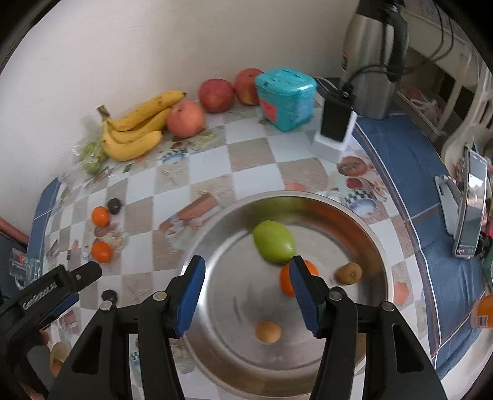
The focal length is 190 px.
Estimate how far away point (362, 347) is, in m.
0.111
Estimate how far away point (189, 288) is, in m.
0.083
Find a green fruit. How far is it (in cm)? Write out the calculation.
Position in the image: (274, 242)
Opposite edges: (259, 251), (290, 232)
Size in pixels = sqrt((290 - 259)^2 + (251 - 232)^2) = 36 px
Real size: about 3.8 cm
Distance = focal length * real size / size in pixels = 190 * 3.8 / 36 = 20.1 cm
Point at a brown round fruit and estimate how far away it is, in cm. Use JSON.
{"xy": [350, 274], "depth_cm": 17.0}
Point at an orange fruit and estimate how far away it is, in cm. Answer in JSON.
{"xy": [100, 215], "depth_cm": 26.0}
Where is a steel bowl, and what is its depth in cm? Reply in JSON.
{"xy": [242, 295], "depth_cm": 20.1}
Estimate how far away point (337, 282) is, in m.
0.186
